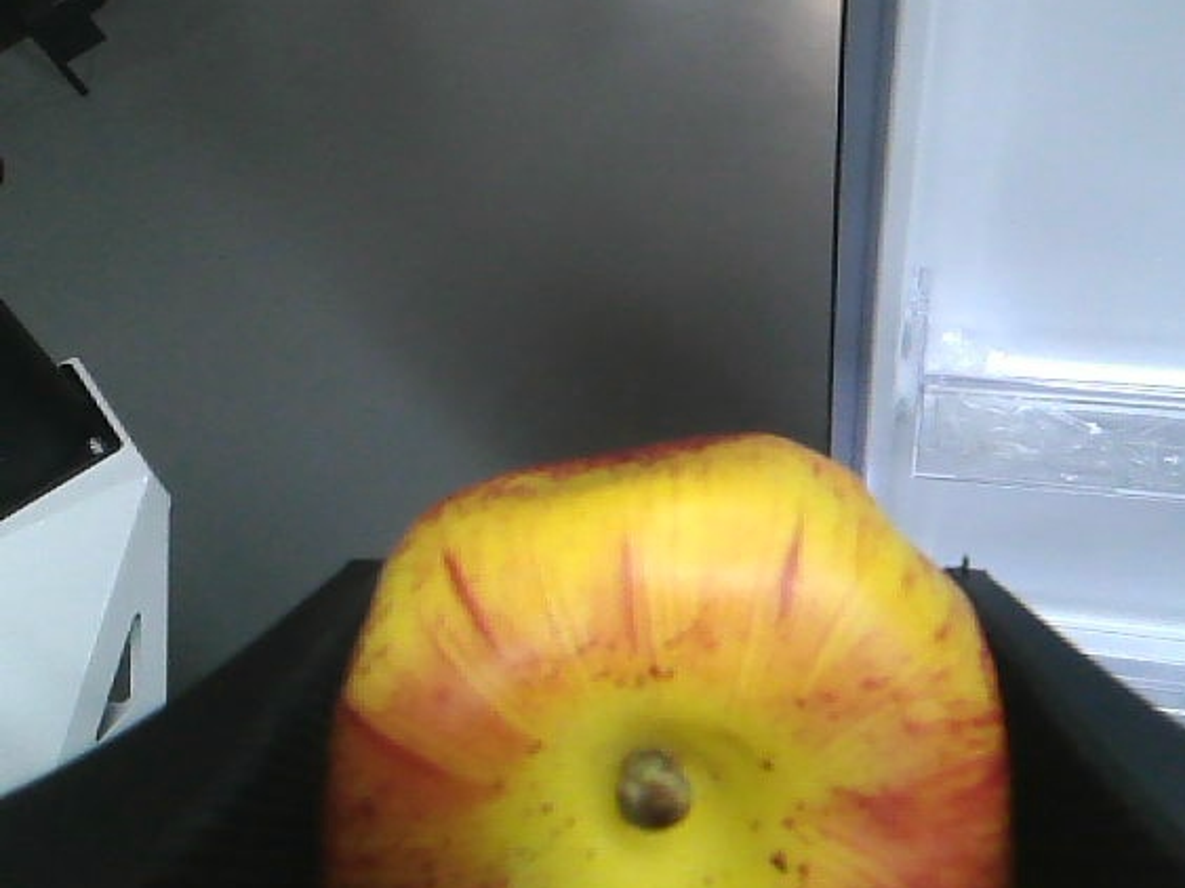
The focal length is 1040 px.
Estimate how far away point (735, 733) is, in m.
0.089
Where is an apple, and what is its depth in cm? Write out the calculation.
Position in the image: (661, 680)
Endpoints: (348, 675), (994, 675)
Apparent size = 994 - 348 = 646 px
Actual size ≈ 5.8 cm
Distance from the camera = focal length × actual size / apparent size = 1040 × 5.8 / 646 = 9.3 cm
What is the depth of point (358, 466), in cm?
159.4
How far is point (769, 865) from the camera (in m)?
0.086
